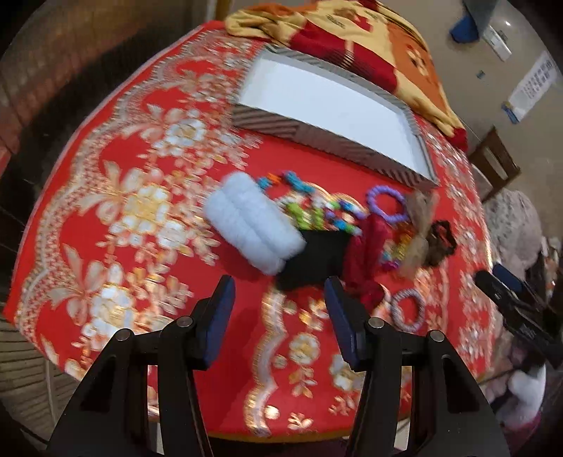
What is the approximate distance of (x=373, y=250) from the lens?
16.5 centimetres

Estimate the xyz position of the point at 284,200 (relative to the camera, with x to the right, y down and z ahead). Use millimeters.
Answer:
(6, -30, 211)

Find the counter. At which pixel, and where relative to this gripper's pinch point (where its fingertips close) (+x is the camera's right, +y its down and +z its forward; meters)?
[116, 224], offset (-0.153, -0.040, 0.034)

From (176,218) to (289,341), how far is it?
0.151m

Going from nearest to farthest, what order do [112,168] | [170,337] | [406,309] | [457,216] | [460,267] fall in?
[170,337], [112,168], [406,309], [460,267], [457,216]

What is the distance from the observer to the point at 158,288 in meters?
0.160

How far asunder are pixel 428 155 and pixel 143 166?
43.3 centimetres

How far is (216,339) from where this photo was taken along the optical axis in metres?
0.080

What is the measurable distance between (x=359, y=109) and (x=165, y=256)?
383mm

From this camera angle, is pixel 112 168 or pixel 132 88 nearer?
pixel 112 168

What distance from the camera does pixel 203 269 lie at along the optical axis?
0.580 ft

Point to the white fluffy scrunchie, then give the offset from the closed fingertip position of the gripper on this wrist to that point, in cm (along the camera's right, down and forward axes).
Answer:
(251, 226), offset (-2.0, -3.8, 2.8)

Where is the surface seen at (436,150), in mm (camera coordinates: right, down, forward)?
(383, -194, 397)

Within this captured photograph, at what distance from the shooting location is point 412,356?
0.203ft

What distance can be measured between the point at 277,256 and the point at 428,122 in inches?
24.15

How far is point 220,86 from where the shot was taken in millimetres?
261

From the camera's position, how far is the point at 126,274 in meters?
0.154

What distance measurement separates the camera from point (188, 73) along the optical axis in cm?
25.7
